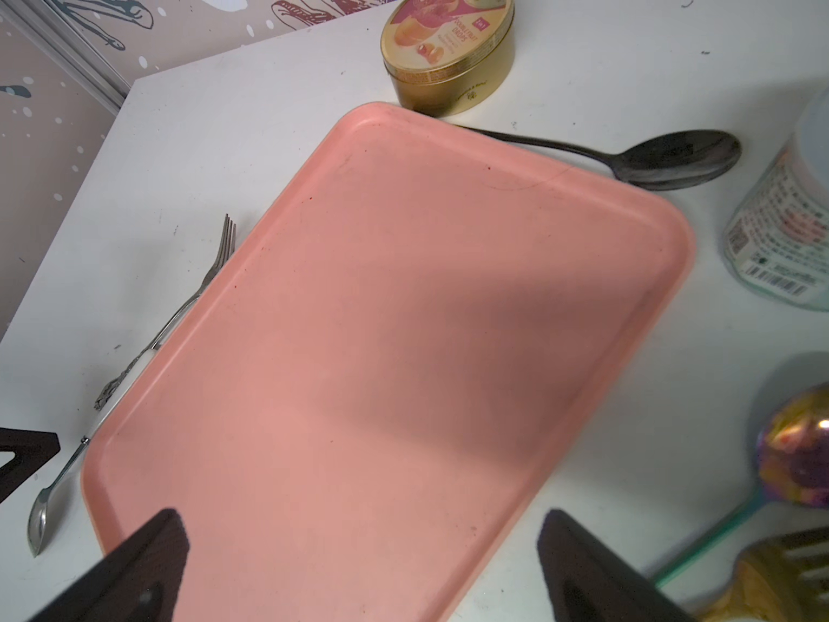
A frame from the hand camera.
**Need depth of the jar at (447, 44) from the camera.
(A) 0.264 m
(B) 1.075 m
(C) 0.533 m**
(A)

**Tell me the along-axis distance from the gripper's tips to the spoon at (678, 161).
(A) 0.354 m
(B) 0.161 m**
(B)

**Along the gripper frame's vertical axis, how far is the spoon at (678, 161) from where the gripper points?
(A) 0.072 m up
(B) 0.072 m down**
(A)

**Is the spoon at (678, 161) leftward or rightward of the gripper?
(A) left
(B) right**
(B)

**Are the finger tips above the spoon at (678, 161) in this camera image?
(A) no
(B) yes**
(A)

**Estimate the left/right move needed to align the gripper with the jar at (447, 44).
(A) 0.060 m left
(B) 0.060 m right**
(B)

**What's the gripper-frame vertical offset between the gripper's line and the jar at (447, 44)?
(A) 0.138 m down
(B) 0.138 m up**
(B)

